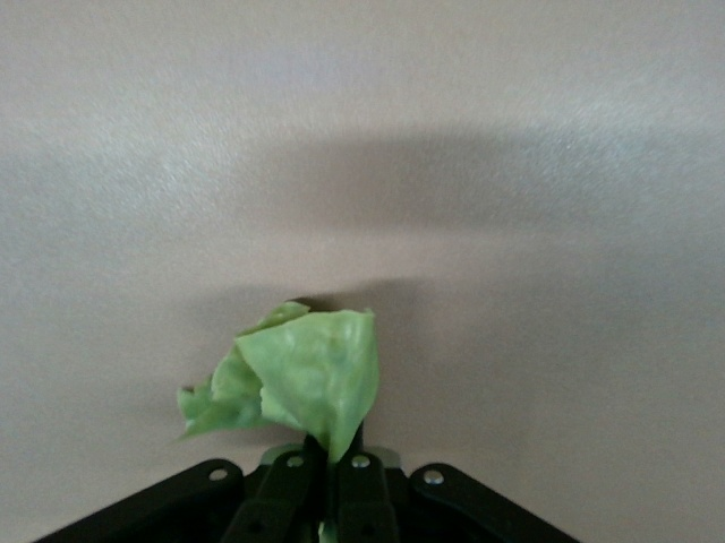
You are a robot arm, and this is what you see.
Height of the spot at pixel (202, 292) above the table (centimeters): 0.0
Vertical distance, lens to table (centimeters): 15.2
